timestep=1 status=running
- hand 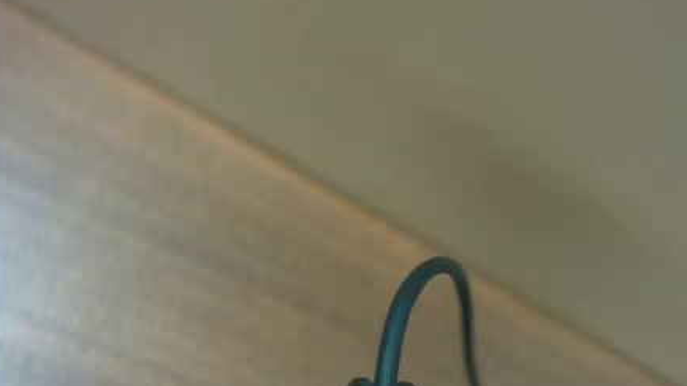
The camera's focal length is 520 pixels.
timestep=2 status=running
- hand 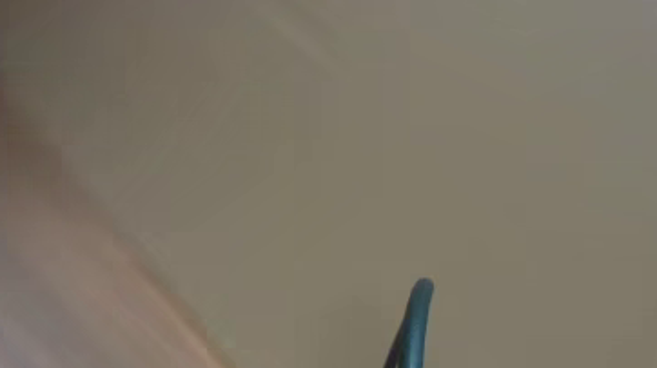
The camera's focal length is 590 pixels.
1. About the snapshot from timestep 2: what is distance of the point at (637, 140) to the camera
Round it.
about 25 cm
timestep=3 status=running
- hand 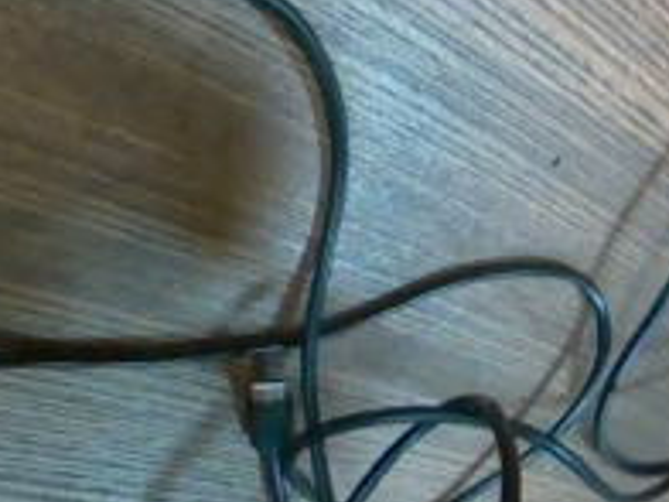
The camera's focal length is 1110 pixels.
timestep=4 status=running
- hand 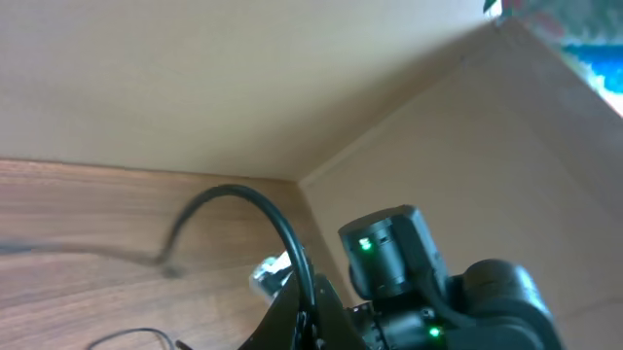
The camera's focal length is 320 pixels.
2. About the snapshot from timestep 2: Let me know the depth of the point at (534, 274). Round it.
about 30 cm
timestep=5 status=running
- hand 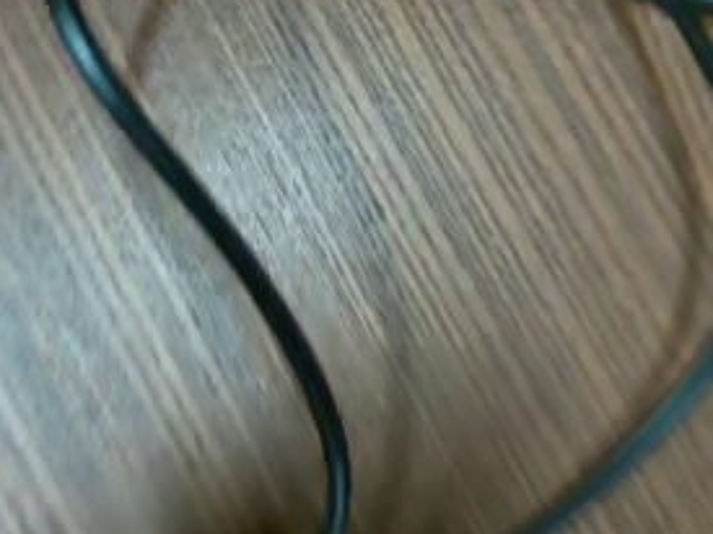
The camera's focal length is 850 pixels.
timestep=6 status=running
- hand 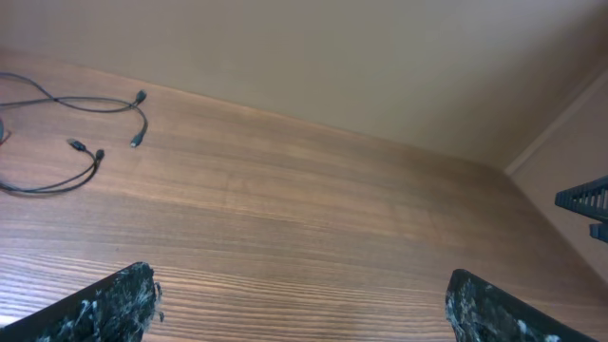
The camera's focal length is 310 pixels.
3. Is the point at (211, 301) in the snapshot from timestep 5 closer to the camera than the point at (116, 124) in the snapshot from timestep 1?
yes
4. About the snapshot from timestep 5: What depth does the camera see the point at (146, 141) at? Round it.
about 14 cm
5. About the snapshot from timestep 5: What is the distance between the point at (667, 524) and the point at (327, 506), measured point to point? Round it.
about 6 cm
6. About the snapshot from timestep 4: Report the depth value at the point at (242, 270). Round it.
about 71 cm
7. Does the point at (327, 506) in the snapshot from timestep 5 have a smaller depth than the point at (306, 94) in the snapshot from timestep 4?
yes
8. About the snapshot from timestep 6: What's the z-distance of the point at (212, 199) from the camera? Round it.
about 55 cm
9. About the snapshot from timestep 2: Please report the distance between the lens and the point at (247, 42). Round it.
about 35 cm
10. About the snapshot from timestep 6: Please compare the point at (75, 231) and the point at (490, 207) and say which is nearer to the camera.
the point at (75, 231)
